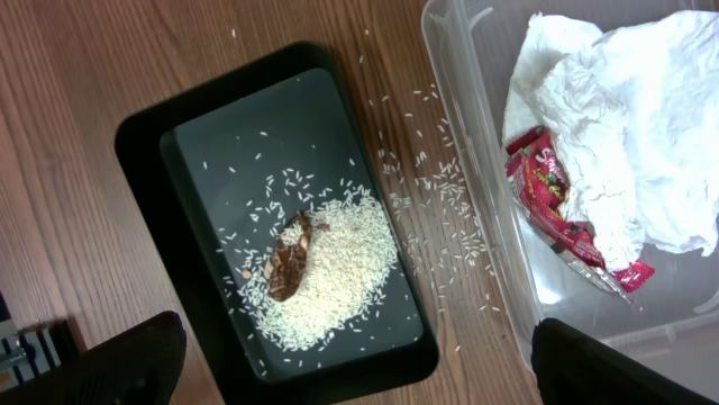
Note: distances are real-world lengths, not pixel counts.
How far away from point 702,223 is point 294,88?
1.047ft

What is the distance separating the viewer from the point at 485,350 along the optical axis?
31.6 centimetres

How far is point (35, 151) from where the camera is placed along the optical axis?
329 millimetres

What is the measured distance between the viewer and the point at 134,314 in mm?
345

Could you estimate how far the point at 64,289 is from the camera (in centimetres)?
34.8

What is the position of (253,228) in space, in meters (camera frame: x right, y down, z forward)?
(-0.094, 0.021, 0.317)

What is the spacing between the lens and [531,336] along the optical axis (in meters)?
0.31

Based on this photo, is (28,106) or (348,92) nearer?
(348,92)

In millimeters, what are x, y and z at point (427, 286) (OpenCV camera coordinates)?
(56, 70, 311)

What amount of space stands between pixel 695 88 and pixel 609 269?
0.454ft

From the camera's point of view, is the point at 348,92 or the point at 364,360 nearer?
the point at 348,92

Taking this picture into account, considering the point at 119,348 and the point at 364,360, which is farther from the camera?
the point at 364,360

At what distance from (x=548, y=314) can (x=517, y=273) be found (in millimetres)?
44

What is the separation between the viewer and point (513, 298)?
0.30 m

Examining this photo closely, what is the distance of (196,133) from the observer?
12.16 inches

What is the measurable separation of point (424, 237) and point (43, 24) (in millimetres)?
374

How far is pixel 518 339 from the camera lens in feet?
1.02

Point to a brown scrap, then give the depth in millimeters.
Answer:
(290,260), 294 millimeters
